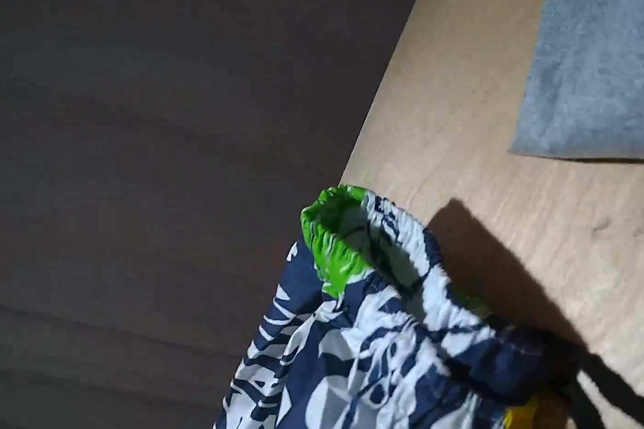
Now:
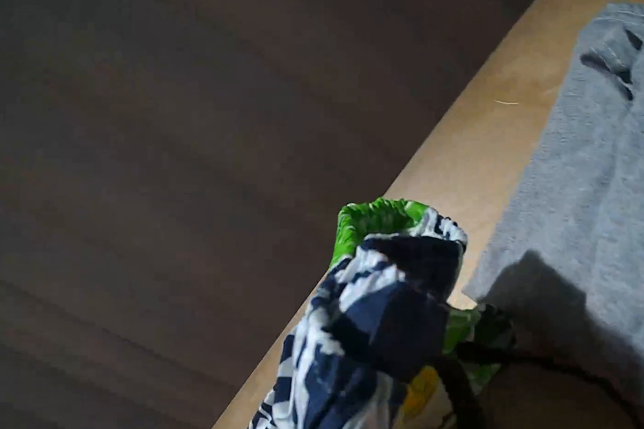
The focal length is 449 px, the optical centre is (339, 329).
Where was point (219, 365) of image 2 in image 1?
hidden
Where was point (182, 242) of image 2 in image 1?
[183, 224]
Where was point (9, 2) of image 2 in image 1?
out of view
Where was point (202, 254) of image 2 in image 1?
[207, 233]
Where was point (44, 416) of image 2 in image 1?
out of view
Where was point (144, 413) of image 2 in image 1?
[191, 410]
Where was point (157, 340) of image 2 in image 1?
[185, 333]
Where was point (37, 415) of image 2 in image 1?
out of view
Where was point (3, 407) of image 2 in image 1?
out of view
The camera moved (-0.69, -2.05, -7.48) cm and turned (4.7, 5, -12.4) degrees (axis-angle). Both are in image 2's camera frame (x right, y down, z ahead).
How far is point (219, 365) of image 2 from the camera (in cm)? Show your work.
In image 1: hidden, so can't triangulate
Depth by eye ≈ 112.0 cm
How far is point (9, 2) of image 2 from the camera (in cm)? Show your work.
In image 1: out of view, so can't triangulate
Depth by eye ≈ 63.9 cm
